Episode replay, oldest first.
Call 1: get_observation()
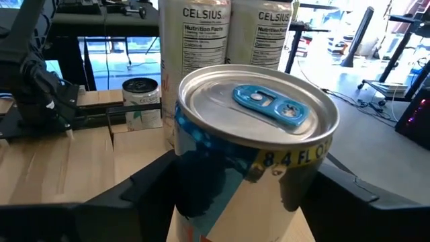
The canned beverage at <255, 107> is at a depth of 7.7 cm.
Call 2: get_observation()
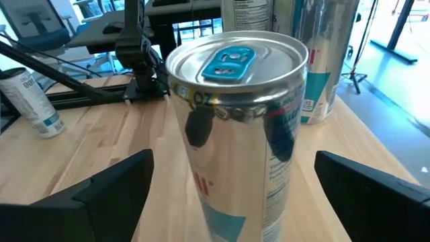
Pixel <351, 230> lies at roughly 8.3 cm from the camera.
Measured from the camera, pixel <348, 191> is 8.3 cm away.
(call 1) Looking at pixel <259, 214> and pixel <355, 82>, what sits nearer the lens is pixel <259, 214>.
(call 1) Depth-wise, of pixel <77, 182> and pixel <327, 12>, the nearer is pixel <77, 182>.
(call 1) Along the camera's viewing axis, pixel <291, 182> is 6.9 cm out.
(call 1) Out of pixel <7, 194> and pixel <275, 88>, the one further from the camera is pixel <7, 194>.
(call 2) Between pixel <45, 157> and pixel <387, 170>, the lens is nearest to pixel <387, 170>.
